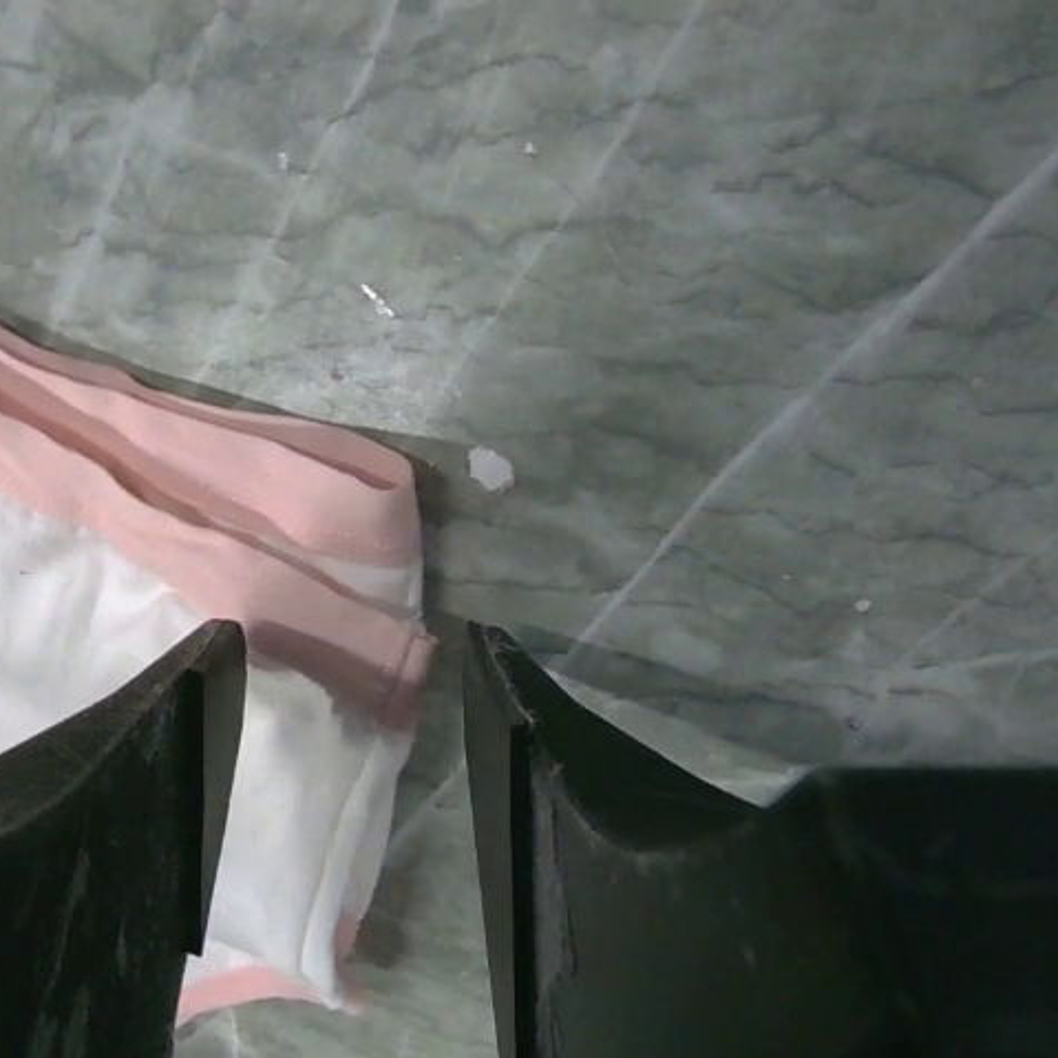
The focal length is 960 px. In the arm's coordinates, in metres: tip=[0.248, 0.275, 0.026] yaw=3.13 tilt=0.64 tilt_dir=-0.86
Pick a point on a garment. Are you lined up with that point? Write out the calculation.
Garment: at (38, 513)
Where the gripper would land if lowered vertically: (375, 625)
Gap right in the image ≈ -0.066 m
Gap up in the image ≈ 0.009 m
Image right, in the arm's axes = (cos(yaw), sin(yaw)) = (cos(3.13), sin(3.13)) = (-1.000, 0.012)
Image up, in the arm's axes = (-sin(yaw), cos(yaw)) = (-0.012, -1.000)
Move = gap right · image right + gap up · image up = -0.066 · (-1.000, 0.012) + 0.009 · (-0.012, -1.000) = (0.066, -0.010) m
Goal = tip + move = (0.248, 0.275) + (0.066, -0.010) = (0.314, 0.265) m
Distance to move = √(0.066² + (-0.010)²) = 0.067 m
Lined up (within 0.02 m)? 0.067 ≥ 0.02, so no
